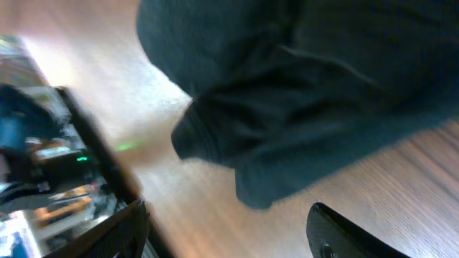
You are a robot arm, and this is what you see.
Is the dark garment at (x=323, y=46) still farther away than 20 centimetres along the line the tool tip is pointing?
no

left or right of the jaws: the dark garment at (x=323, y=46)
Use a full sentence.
Relative to the end effector, the dark garment at (x=323, y=46) falls on the right.

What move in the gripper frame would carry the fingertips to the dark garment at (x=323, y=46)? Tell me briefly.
Go 6.0 centimetres right, 5.7 centimetres up and 8.4 centimetres forward.

